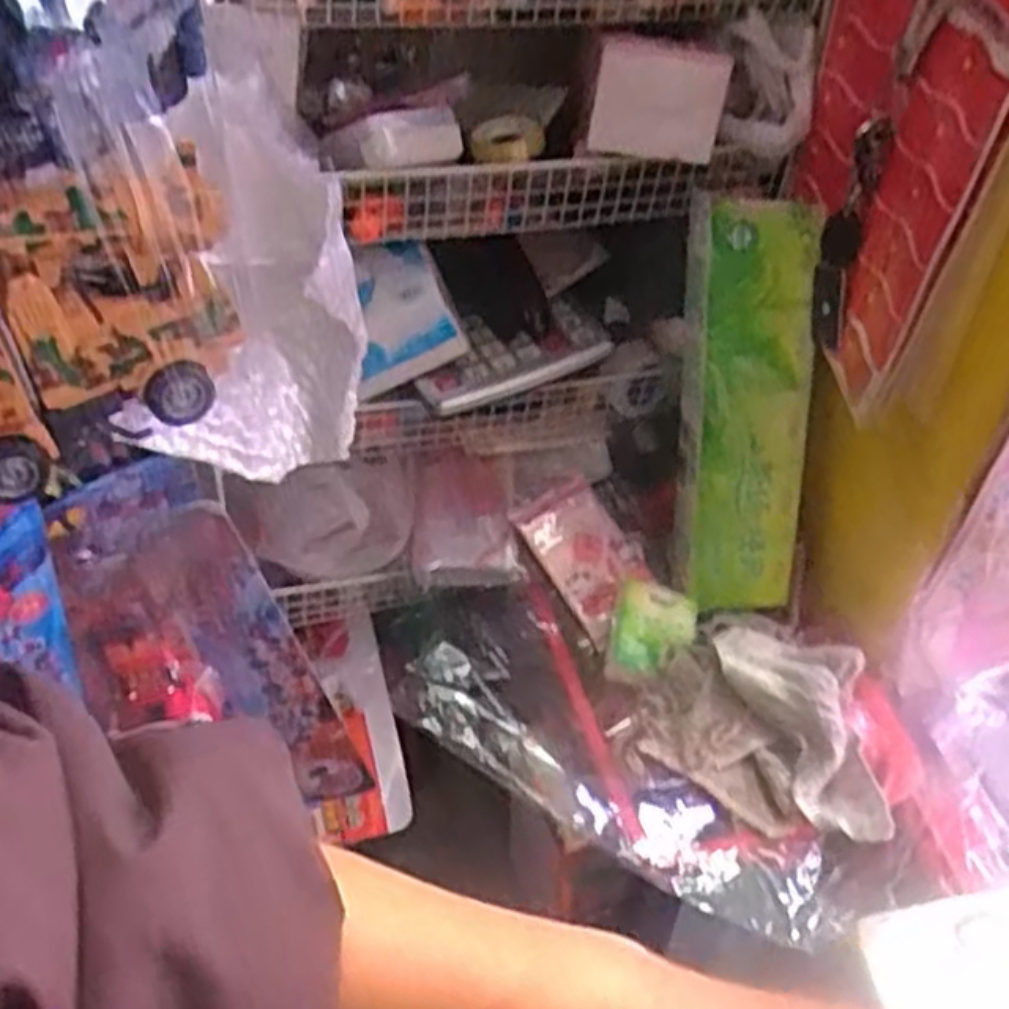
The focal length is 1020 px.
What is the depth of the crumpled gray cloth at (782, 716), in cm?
62.2
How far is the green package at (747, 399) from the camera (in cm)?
67.5
